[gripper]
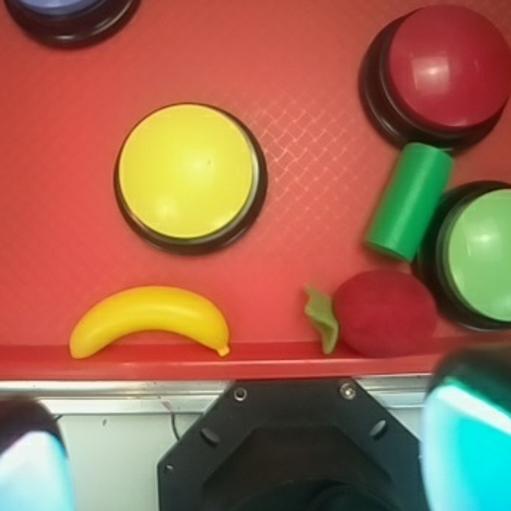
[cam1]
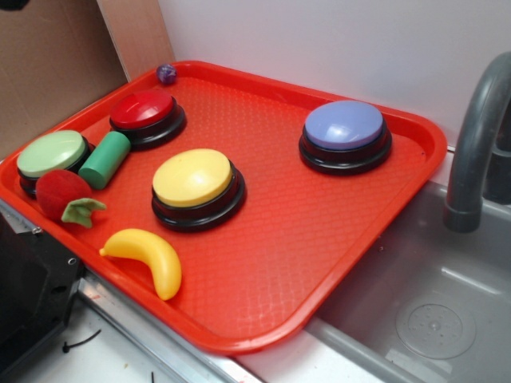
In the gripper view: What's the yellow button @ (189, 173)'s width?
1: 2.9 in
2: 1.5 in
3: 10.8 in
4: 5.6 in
1
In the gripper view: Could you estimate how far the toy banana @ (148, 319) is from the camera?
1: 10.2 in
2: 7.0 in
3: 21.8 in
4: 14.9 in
1
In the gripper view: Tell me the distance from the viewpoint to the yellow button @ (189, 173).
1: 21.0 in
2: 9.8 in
2
